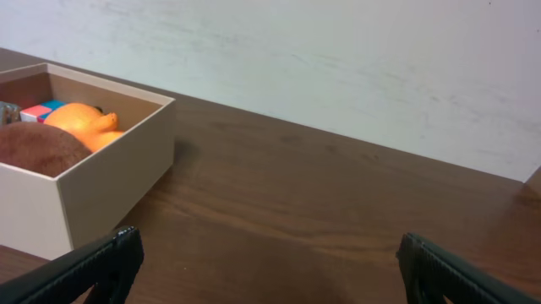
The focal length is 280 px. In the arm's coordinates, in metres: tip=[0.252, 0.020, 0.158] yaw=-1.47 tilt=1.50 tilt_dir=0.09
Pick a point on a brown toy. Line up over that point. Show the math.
Brown toy: pixel (40, 149)
Spot straight below the gripper: below the picture
Offset right in the picture ≈ -0.187 m
Offset up in the picture ≈ 0.133 m
Picture right, in the arm's axes = (cos(yaw), sin(yaw)) = (cos(-1.47), sin(-1.47)) = (0.101, -0.995)
Picture up, in the arm's axes = (-sin(yaw), cos(yaw)) = (0.995, 0.101)
Move = offset right × picture right + offset up × picture up = -0.187 × (0.101, -0.995) + 0.133 × (0.995, 0.101) = (0.113, 0.199) m
Target = tip + move = (0.252, 0.020) + (0.113, 0.199) = (0.365, 0.219) m
Length of the move = √(0.113² + 0.199²) = 0.229 m
Lined up before the move (within 0.02 m)? 0.229 ≥ 0.02, so no
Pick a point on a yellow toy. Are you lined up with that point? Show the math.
Yellow toy: pixel (78, 117)
Spot straight below the gripper: below the picture
Offset right in the picture ≈ -0.212 m
Offset up in the picture ≈ 0.225 m
Picture right, in the arm's axes = (cos(yaw), sin(yaw)) = (cos(-1.47), sin(-1.47)) = (0.101, -0.995)
Picture up, in the arm's axes = (-sin(yaw), cos(yaw)) = (0.995, 0.101)
Move = offset right × picture right + offset up × picture up = -0.212 × (0.101, -0.995) + 0.225 × (0.995, 0.101) = (0.202, 0.234) m
Target = tip + move = (0.252, 0.020) + (0.202, 0.234) = (0.454, 0.254) m
Length of the move = √(0.202² + 0.234²) = 0.309 m
Lined up (within 0.02 m)? 0.309 ≥ 0.02, so no
